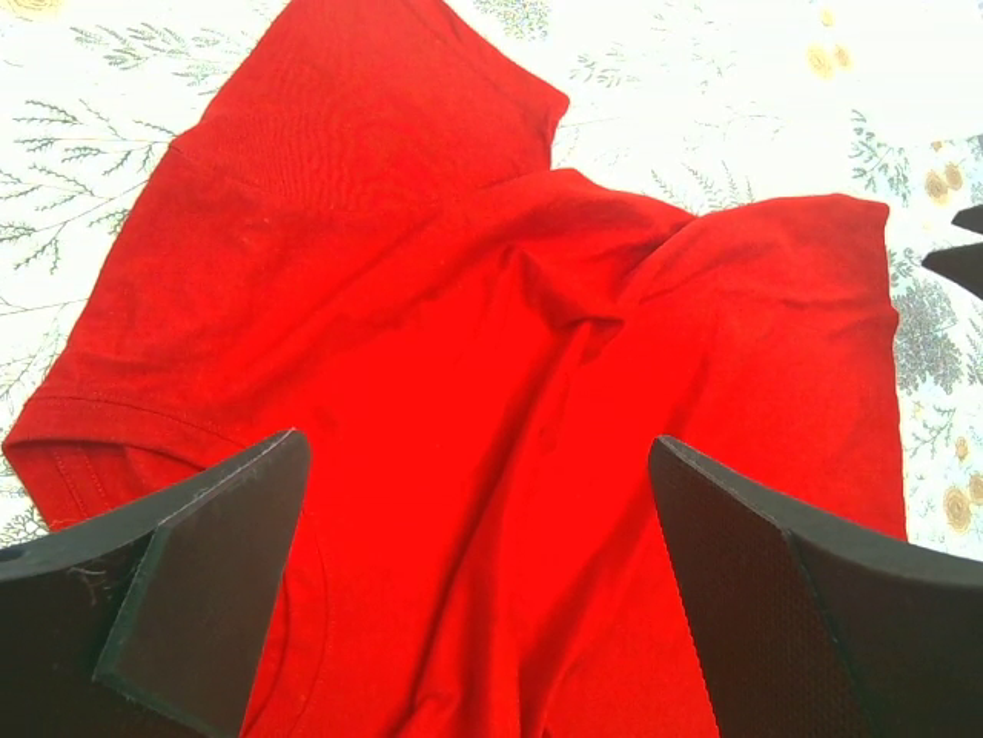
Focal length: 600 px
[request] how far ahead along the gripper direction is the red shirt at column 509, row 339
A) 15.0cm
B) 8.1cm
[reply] A
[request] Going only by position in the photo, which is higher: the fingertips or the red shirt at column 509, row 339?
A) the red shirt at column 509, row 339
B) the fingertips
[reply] A
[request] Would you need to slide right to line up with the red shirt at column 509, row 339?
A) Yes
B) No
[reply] A
